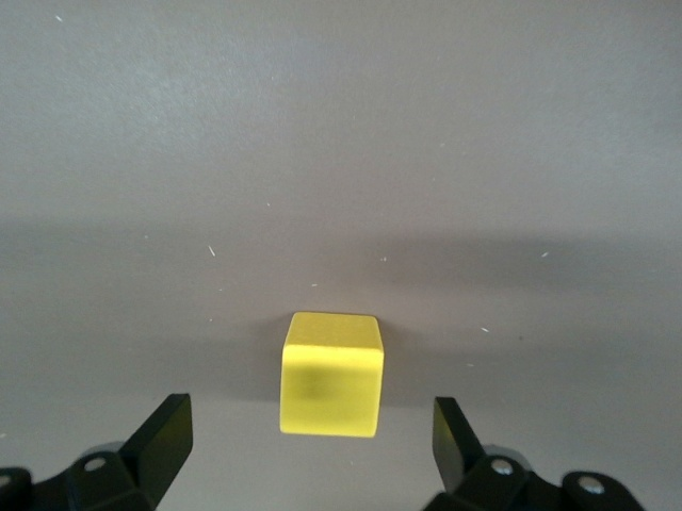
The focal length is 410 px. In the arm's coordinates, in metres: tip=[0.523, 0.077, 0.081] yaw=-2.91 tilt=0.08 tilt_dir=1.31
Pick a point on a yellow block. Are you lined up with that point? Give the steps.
Yellow block: pixel (333, 356)
Where the gripper would land: (323, 365)
Error right in the picture: about 0.004 m
Error up in the picture: about 0.004 m
Picture right, in the arm's axes = (cos(yaw), sin(yaw)) = (cos(-2.91), sin(-2.91)) = (-0.973, -0.230)
Picture up, in the arm's axes = (-sin(yaw), cos(yaw)) = (0.230, -0.973)
Move = error right * picture right + error up * picture up = 0.004 * (-0.973, -0.230) + 0.004 * (0.230, -0.973) = (-0.003, -0.005) m
New position = tip + move = (0.523, 0.077) + (-0.003, -0.005) = (0.520, 0.072) m
Distance to move = sqrt((-0.003)^2 + (-0.005)^2) = 0.006 m
Lined up (within 0.02 m)? 0.006 < 0.02, so yes
